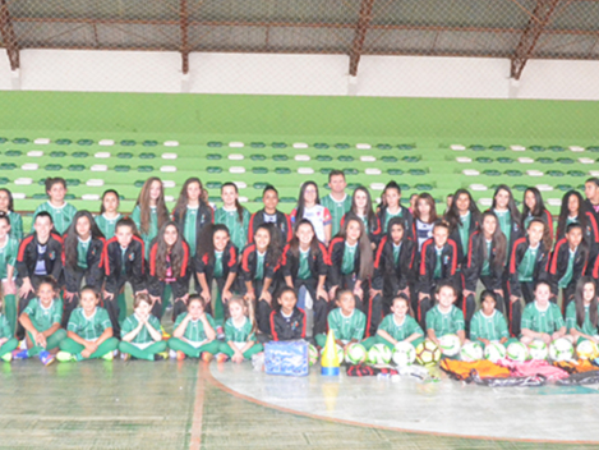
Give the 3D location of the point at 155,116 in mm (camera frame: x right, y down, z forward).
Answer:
(-4024, -3003, 21079)

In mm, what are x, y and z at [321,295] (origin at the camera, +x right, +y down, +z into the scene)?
(240, 788, 8334)

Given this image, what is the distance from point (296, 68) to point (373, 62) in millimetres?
2123

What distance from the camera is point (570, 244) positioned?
853 centimetres

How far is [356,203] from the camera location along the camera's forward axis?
883cm

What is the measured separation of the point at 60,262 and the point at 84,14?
1246cm

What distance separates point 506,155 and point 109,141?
11.0 meters

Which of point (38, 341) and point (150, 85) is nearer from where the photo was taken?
point (38, 341)

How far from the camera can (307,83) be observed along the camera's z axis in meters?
20.8

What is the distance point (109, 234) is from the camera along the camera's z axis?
28.8 ft

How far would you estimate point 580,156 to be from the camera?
2116cm

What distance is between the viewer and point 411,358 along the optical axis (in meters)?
7.11

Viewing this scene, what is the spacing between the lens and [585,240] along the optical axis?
859 cm

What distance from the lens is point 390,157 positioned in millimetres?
20618

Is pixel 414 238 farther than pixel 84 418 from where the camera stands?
Yes

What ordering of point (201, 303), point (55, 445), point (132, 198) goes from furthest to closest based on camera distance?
point (132, 198) → point (201, 303) → point (55, 445)

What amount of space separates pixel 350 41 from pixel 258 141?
3.69m

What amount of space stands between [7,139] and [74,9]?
421cm

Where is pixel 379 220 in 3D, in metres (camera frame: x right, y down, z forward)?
(0.97, -0.05, 9.04)

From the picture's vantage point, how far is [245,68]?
67.7 ft

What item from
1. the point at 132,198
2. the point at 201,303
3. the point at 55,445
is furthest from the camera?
the point at 132,198

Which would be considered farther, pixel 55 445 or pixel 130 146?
pixel 130 146

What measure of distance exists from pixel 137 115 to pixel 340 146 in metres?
5.73
